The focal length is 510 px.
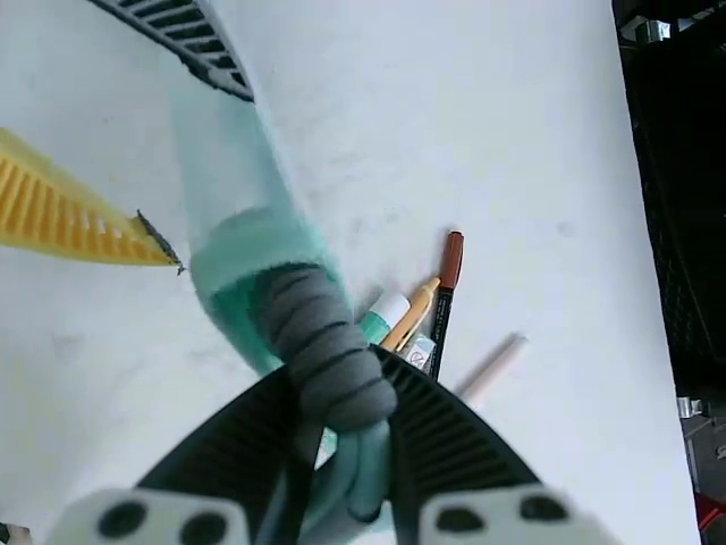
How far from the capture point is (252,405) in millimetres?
105

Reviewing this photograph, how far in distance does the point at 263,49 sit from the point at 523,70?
0.205 m

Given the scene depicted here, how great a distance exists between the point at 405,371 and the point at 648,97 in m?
0.589

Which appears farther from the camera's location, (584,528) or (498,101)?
(498,101)

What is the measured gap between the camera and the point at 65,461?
0.848 ft

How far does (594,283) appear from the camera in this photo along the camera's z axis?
429 mm

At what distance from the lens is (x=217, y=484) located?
0.272 ft

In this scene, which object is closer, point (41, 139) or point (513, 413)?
point (41, 139)

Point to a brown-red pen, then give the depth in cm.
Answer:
[446, 295], 35.9 cm

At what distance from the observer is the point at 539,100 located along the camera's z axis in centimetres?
40.7

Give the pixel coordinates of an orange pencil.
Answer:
(410, 316)

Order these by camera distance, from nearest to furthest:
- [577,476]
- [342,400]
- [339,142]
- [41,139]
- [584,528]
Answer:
[584,528]
[342,400]
[41,139]
[339,142]
[577,476]

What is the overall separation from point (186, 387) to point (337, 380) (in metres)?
0.209

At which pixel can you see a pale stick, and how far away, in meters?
(490, 369), 0.377 meters

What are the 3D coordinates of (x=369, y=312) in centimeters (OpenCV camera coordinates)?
(-0.4, 2.6, 33.2)

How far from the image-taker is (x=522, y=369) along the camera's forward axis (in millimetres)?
392

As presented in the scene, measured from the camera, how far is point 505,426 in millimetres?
384

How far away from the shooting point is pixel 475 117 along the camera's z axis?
0.379 m

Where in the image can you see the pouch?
(226,159)

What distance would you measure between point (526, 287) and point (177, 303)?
253 millimetres

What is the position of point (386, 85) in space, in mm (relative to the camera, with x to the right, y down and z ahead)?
(8, -126, 346)
